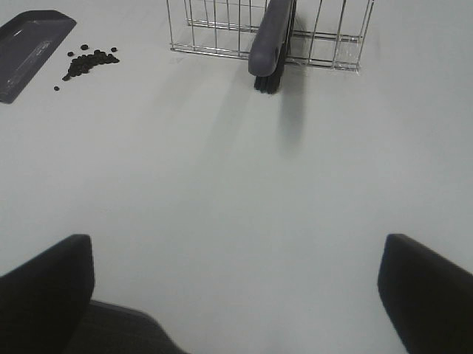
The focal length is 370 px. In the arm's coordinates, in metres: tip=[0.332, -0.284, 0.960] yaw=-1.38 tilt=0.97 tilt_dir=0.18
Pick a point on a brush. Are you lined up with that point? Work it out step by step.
Brush: at (270, 40)
Spot straight below the gripper: below the picture
Gap right in the picture ≈ 0.041 m
Gap up in the picture ≈ 0.271 m
Picture right, in the arm's axes = (cos(yaw), sin(yaw)) = (cos(-1.38), sin(-1.38)) = (0.190, -0.982)
Picture up, in the arm's axes = (-sin(yaw), cos(yaw)) = (0.982, 0.190)
Move = gap right × picture right + gap up × picture up = 0.041 × (0.190, -0.982) + 0.271 × (0.982, 0.190) = (0.274, 0.011) m
New position = tip + move = (0.332, -0.284) + (0.274, 0.011) = (0.606, -0.273) m
Distance to move = √(0.274² + 0.011²) = 0.274 m
Lined up (within 0.02 m)? 0.274 ≥ 0.02, so no
